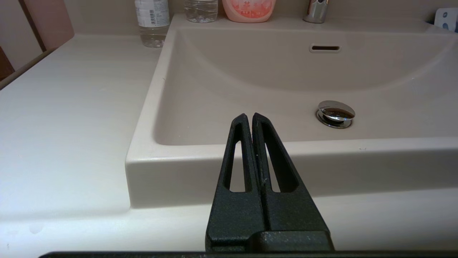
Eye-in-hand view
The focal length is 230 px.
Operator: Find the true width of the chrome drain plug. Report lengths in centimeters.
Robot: About 6.5 centimeters.
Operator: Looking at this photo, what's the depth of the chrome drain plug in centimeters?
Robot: Roughly 41.4 centimeters.
